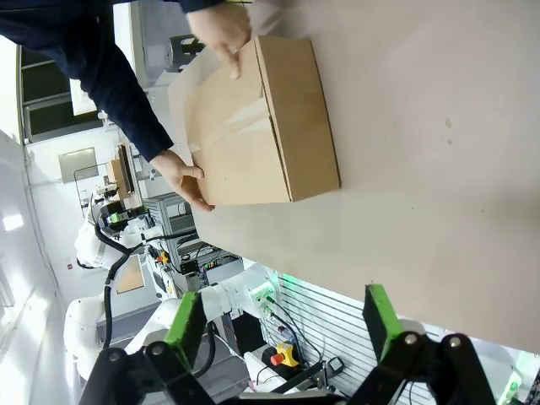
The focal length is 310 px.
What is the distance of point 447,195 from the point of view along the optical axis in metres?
0.33

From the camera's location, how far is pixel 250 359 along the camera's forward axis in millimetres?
1150

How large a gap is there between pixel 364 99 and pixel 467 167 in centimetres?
17.1

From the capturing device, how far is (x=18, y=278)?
3.00 meters

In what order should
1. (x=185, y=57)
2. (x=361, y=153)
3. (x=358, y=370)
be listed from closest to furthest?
(x=361, y=153), (x=358, y=370), (x=185, y=57)

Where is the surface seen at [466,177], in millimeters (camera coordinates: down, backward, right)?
(-36, -306, 223)

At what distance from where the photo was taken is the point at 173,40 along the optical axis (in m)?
2.17

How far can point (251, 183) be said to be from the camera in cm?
48.8

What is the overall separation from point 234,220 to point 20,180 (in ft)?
17.04

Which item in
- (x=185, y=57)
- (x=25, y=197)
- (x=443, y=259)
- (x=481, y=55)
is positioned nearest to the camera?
(x=481, y=55)

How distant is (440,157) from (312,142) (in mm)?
185

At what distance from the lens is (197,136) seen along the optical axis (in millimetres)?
649

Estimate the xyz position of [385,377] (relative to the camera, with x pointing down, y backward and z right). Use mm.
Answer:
(49, -75, 32)

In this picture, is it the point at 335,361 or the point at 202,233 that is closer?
the point at 335,361

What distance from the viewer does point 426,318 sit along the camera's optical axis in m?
0.40

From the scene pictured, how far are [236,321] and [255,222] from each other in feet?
5.93

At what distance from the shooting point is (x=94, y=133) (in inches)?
198.08

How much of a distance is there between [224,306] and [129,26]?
5.424 feet

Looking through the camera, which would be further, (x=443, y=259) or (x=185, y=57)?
(x=185, y=57)

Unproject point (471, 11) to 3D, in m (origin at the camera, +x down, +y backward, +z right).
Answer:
(-0.215, -0.233, 0.215)

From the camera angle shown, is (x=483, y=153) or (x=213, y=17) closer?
(x=483, y=153)

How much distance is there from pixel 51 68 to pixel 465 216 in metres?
6.86

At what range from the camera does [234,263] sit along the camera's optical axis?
108.56 inches
